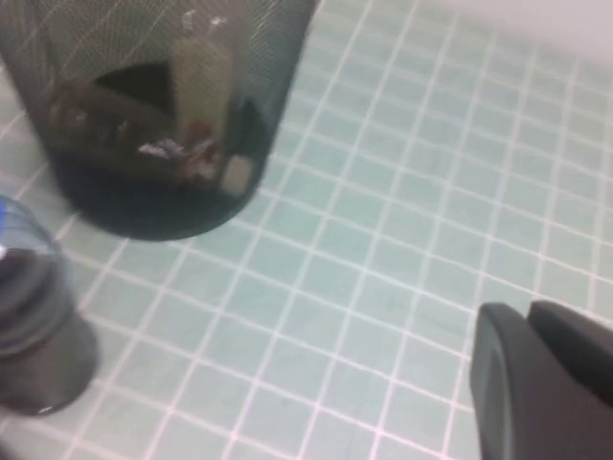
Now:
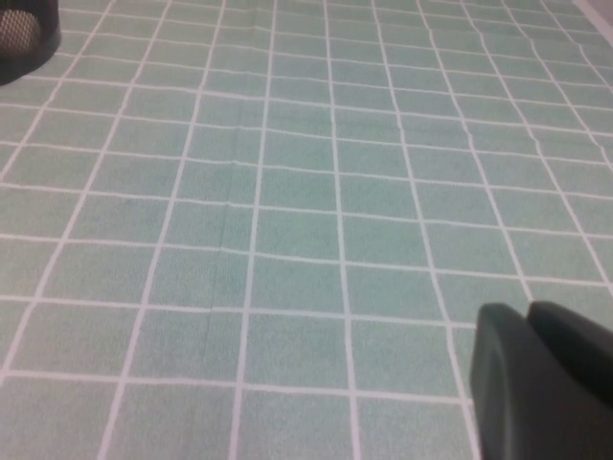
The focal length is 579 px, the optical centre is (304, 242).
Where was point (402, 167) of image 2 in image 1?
hidden
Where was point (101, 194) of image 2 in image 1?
[270, 387]
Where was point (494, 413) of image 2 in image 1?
on the gripper
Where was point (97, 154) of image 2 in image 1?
[273, 337]
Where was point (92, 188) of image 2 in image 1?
[265, 379]
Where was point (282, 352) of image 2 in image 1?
out of view
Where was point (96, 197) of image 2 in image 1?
[266, 392]
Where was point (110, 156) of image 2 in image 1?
[282, 342]
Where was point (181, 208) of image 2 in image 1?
[326, 419]
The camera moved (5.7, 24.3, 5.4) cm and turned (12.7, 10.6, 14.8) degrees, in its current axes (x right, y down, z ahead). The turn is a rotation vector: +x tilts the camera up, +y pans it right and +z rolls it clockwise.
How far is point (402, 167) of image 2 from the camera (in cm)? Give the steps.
Same point in image 1: hidden, so can't triangulate
Estimated depth ≈ 39.1 cm
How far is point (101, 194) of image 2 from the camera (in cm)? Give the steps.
Same point in image 1: (270, 387)
Lens distortion: small
With the camera's turn undone = (270, 387) rotated by (-12.7, -10.6, -14.8) degrees = (214, 557)
Disparity in y = 557 - 194 = 363 px
Pixels from centre = 557 - 242 = 315 px
Depth = (focal length * move down - pixels from centre * move ahead) / disparity = (579 * 24.3 - 315 * 5.4) / 363 = (14069.7 - 1701) / 363 = 12368.7 / 363 = 34.1 cm
